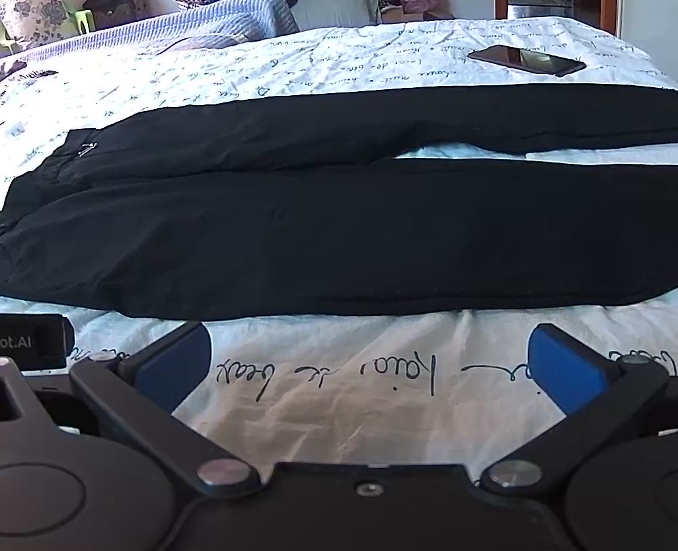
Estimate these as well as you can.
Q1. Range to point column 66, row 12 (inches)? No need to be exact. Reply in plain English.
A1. Depth: 86 in.

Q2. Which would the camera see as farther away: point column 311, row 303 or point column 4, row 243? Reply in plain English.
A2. The farther one is point column 4, row 243.

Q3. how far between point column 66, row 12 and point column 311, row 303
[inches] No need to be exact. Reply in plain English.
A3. It comes to 113 in.

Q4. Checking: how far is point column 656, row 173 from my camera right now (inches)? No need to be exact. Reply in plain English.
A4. Estimated at 12 in.

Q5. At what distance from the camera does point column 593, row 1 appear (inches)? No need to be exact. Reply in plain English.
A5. 133 in from the camera.

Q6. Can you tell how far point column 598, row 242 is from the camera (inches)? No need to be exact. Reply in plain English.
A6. About 10 in.

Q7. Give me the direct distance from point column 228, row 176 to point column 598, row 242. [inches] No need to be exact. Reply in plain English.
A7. It's about 11 in.

